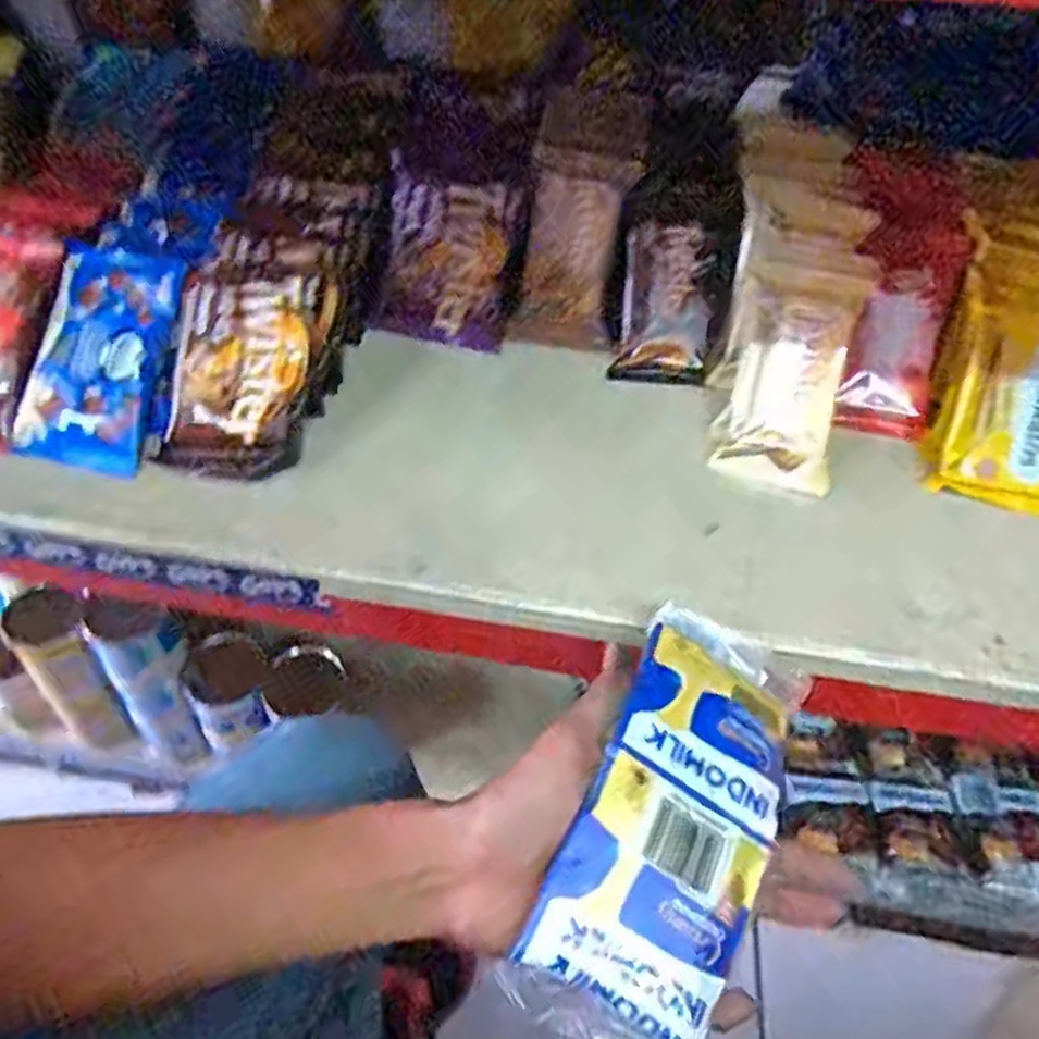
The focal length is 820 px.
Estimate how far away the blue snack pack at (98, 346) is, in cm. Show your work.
Edge pixels: (134, 253), (70, 466)
Physical size ≈ 15.0 cm
Size in pixels = sqrt((134 - 70)^2 + (466 - 253)^2) = 222 px
Depth = focal length * physical size / size in pixels = 820 * 15.0 / 222 = 55.4 cm
